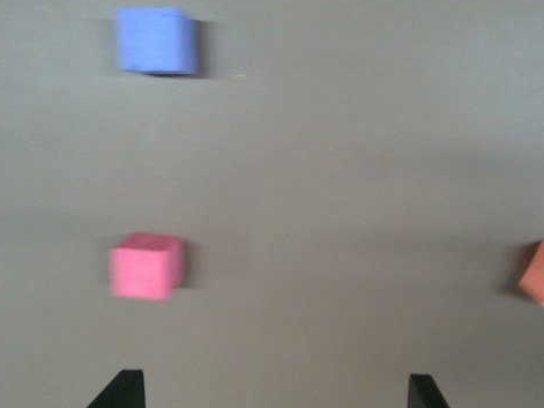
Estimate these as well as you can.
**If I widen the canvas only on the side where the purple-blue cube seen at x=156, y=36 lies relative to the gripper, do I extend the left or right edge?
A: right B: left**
B: left

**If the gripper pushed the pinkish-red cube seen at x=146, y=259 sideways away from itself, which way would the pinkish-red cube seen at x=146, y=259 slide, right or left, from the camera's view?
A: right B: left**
B: left

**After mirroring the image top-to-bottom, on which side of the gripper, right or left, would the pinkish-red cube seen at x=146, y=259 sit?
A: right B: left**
B: left

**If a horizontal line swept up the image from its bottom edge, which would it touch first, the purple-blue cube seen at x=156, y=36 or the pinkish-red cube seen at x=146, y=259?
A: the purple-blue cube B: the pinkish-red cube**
B: the pinkish-red cube

